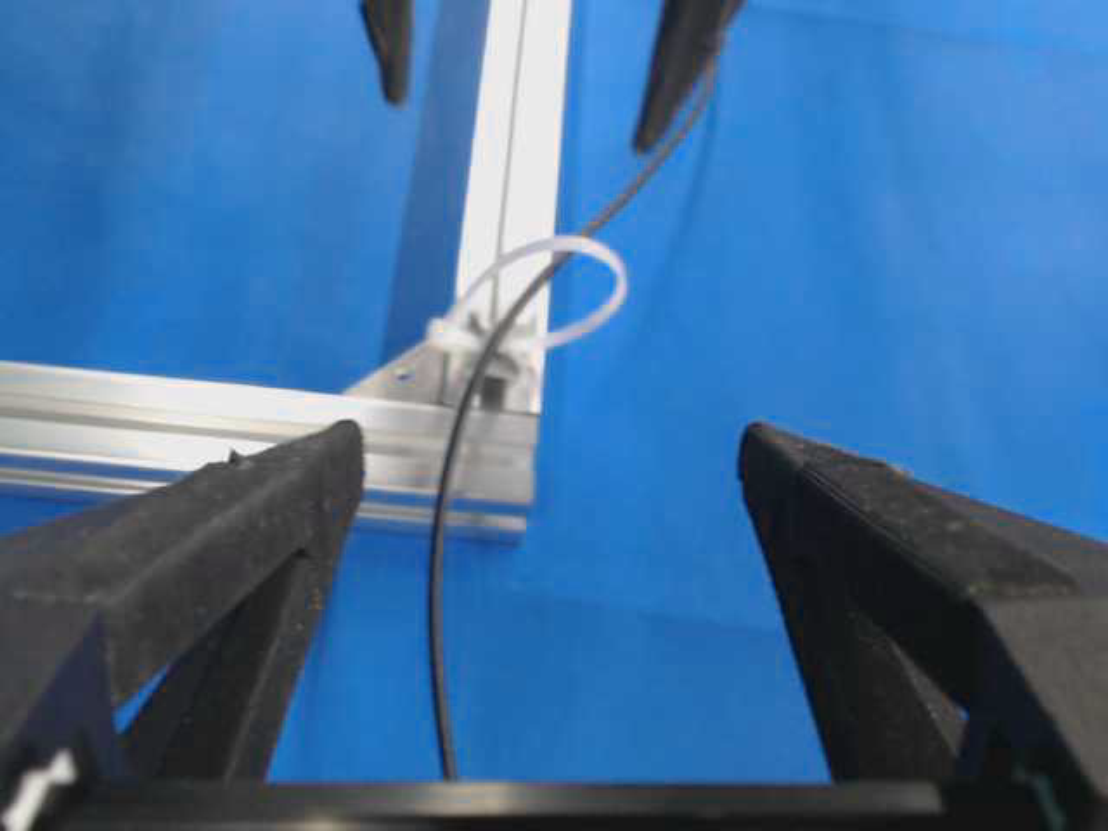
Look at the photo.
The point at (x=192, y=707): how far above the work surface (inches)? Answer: ~8.0 inches
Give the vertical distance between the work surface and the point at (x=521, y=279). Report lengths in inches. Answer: ~0.9 inches
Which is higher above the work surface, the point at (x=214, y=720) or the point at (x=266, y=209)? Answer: The point at (x=214, y=720)
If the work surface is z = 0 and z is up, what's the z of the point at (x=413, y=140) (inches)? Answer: ~0.0 inches
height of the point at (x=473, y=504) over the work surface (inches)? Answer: ~0.9 inches
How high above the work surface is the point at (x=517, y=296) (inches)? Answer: ~0.9 inches
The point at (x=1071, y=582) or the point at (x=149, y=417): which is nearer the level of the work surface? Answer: The point at (x=149, y=417)
